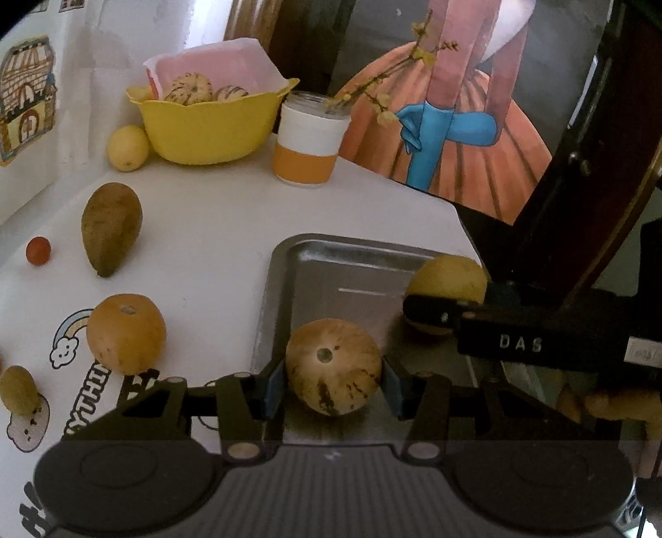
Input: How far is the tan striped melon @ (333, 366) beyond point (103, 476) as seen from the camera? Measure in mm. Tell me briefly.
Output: I'd say 93 millimetres.
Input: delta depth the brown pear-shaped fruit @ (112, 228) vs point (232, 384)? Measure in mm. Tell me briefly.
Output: The brown pear-shaped fruit @ (112, 228) is 76 millimetres farther back.
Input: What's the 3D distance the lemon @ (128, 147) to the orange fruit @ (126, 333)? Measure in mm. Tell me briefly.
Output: Best guess: 273 millimetres.
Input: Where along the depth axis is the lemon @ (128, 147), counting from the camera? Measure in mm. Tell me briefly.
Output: Roughly 271 millimetres.
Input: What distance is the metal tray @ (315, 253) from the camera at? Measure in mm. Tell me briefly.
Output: About 259 millimetres.
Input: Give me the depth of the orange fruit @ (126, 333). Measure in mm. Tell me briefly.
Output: The camera is 124 millimetres from the orange fruit @ (126, 333).
